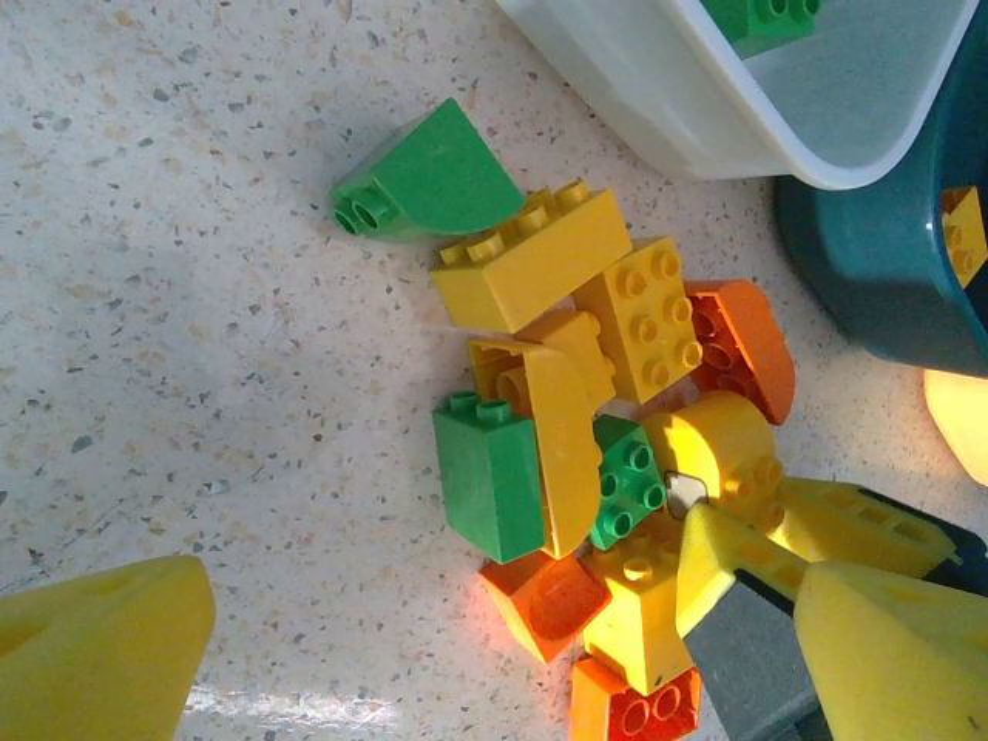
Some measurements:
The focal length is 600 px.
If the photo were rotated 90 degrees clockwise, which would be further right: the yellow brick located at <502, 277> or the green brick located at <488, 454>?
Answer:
the yellow brick
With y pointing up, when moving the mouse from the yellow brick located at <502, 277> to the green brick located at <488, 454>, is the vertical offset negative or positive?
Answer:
negative
